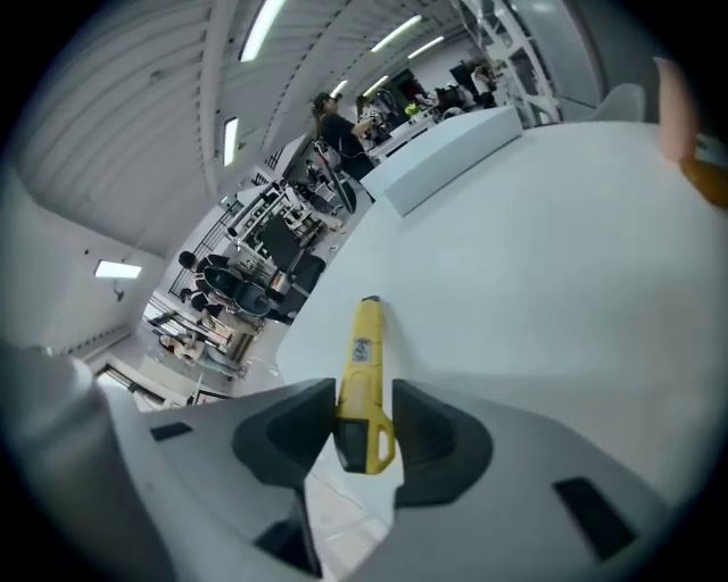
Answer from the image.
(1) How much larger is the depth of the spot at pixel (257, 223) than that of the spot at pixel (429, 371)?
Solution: Around 352.4 cm deeper.
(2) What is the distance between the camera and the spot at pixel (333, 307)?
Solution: About 27.0 cm.
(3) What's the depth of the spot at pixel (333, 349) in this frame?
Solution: 21.4 cm from the camera.
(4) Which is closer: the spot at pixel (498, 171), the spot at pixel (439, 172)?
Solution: the spot at pixel (498, 171)
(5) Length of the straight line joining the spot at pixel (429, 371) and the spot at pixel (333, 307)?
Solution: 18.2 cm
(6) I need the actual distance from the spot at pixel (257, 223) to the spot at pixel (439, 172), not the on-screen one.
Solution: About 465.2 cm.
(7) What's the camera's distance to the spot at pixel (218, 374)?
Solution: 308.8 cm, roughly.
